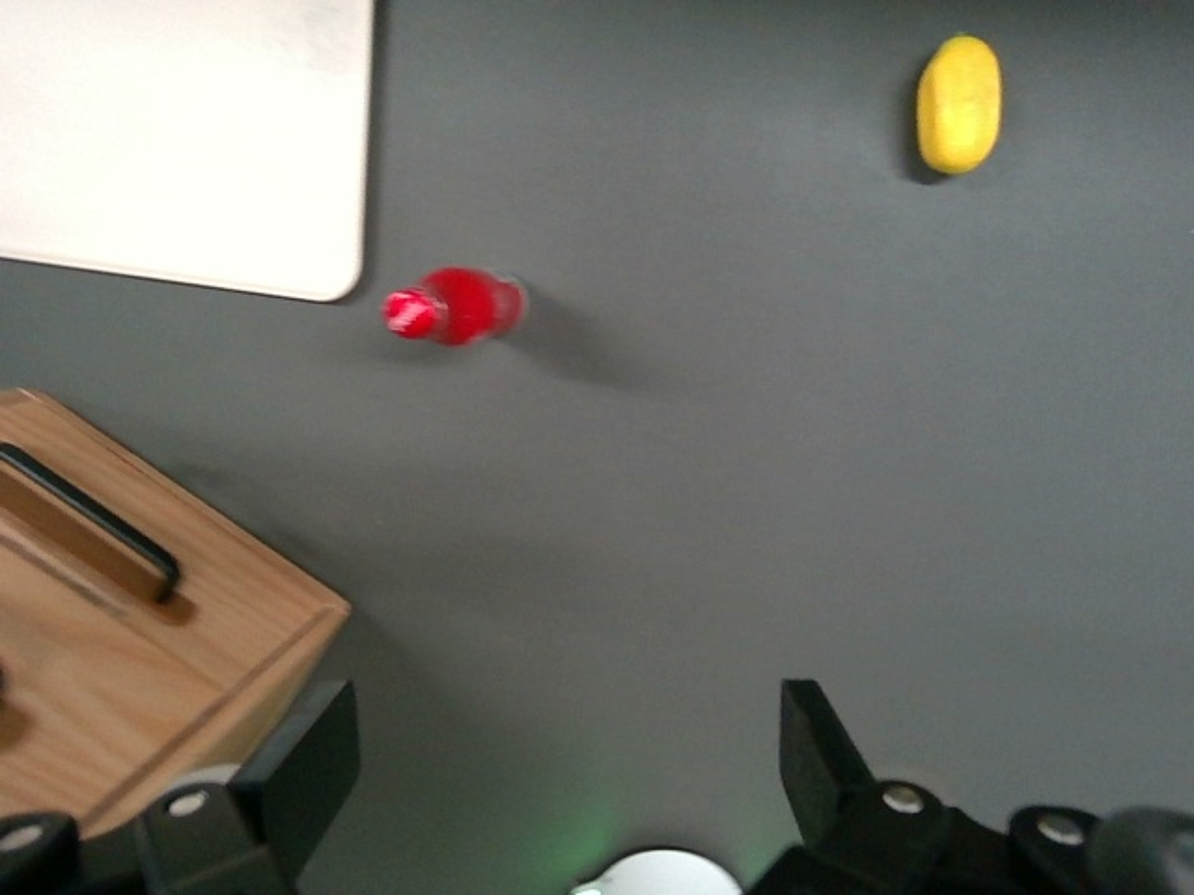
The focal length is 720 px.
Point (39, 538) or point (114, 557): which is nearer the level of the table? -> Point (114, 557)
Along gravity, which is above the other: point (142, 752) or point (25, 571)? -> Point (142, 752)
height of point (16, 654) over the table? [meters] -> About 0.223 m
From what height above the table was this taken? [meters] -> About 0.570 m
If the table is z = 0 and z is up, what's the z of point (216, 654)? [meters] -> About 0.139 m
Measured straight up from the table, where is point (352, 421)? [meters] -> About 0.000 m
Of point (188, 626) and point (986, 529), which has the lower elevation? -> Point (986, 529)
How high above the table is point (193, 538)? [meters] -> About 0.050 m
